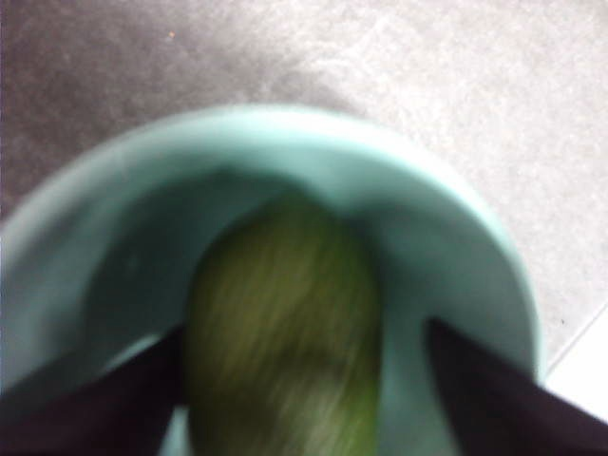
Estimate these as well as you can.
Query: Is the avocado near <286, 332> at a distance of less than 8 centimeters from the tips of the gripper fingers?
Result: yes
